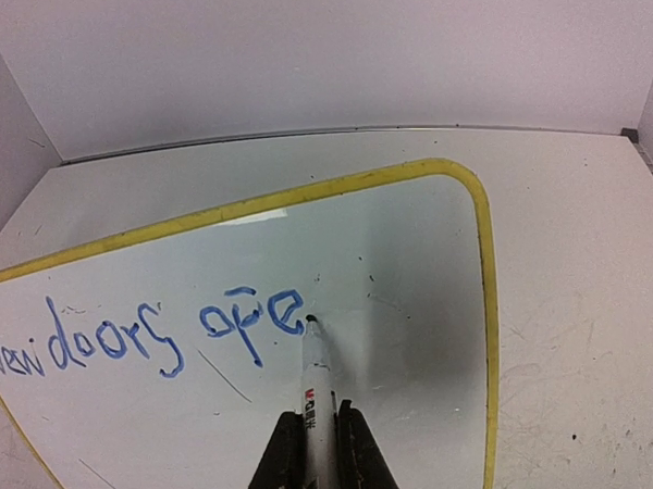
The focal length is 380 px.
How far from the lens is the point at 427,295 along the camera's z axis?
14.3 cm

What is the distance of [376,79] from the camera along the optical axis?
49.8 cm

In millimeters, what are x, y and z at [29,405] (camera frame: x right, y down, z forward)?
(-182, 100, 167)

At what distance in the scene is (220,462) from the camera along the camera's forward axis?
169 millimetres

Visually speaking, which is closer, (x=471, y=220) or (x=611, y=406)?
(x=471, y=220)

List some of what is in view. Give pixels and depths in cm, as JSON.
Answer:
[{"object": "white marker", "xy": [317, 385], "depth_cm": 10.4}]

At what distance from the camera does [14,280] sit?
0.14 m

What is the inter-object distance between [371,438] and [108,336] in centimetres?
13.3

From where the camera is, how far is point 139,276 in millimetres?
142

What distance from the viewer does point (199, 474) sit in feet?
0.57

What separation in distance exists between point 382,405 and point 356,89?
468mm

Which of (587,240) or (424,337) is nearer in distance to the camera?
(424,337)

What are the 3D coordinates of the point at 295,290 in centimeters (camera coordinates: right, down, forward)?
(-1.2, 1.8, 14.3)

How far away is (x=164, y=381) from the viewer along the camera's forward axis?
15.6 cm

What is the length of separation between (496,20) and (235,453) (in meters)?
0.53

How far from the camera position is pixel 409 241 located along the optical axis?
0.14 meters

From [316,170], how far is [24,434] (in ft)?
1.38

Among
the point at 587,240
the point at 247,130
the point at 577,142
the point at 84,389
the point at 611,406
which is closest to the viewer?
the point at 84,389
